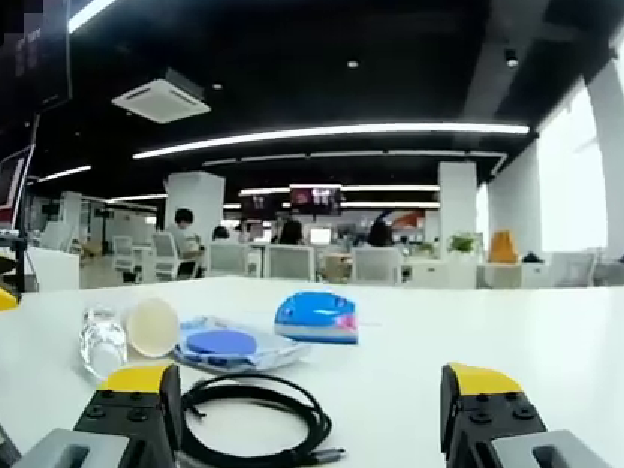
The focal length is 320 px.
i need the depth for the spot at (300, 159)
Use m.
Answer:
About 5.10 m
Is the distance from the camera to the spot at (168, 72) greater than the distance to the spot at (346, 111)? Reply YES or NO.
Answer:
NO
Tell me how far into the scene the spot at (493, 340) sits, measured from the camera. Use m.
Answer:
About 0.46 m
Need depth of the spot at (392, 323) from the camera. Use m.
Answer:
About 0.62 m
